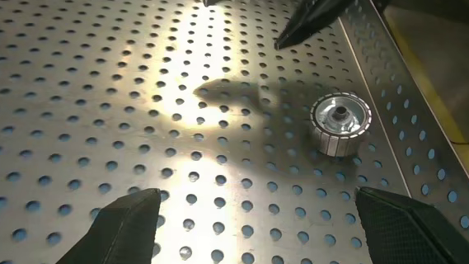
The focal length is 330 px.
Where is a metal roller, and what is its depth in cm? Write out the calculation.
Location: (341, 116)
Opposite edges: (340, 92), (340, 156)
Size in the image = 156 − 92 = 64 px
Physical size ≈ 4.0 cm
Depth = focal length × physical size ÷ size in the image = 330 × 4.0 ÷ 64 = 20.6 cm
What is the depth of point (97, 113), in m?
0.20
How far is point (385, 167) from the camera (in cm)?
21.3
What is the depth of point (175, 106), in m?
0.21
